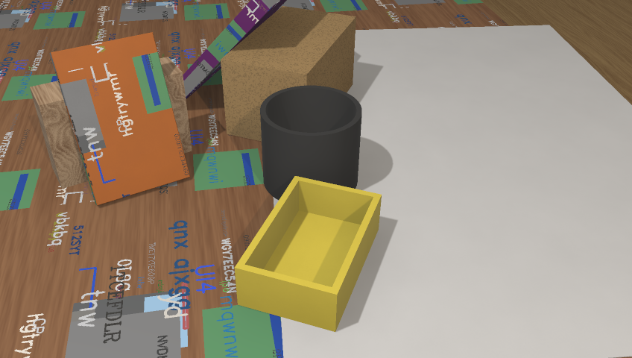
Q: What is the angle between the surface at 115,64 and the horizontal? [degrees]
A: 67
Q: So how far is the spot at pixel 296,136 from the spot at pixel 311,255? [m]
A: 0.086
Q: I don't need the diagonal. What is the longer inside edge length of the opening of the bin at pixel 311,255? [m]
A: 0.095
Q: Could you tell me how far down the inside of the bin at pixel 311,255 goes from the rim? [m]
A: 0.028
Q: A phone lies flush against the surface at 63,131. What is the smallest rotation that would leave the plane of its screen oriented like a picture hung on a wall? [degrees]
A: 0
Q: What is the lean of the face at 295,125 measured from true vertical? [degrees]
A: 0
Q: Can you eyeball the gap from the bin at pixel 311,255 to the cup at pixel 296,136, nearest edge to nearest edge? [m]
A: 0.005
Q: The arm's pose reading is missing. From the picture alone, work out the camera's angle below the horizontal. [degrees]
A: 36
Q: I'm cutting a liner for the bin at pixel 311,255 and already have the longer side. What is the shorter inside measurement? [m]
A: 0.057
